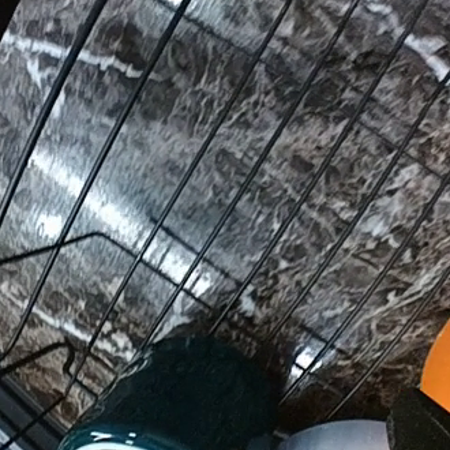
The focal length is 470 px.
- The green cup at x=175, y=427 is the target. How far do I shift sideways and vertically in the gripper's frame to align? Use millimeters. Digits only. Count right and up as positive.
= (-6, -65)
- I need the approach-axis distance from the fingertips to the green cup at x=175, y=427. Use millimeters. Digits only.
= 43
